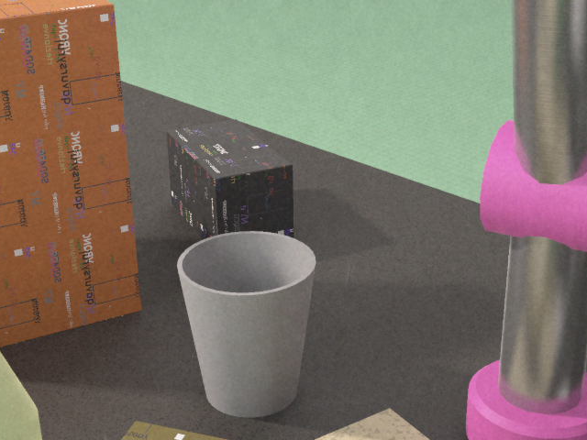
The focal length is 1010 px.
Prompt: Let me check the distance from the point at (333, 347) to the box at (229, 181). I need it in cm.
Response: 17.2 centimeters or so.

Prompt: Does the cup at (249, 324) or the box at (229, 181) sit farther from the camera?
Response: The box is further away.

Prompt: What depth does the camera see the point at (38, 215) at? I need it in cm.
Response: I'd say 68.0 centimeters.

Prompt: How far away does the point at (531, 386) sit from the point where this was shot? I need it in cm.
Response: 56.3 centimeters or so.

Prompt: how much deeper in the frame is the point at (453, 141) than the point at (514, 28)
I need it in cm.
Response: Looks like 237.1 centimeters.

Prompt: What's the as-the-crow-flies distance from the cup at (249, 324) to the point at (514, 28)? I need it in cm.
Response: 22.9 centimeters or so.

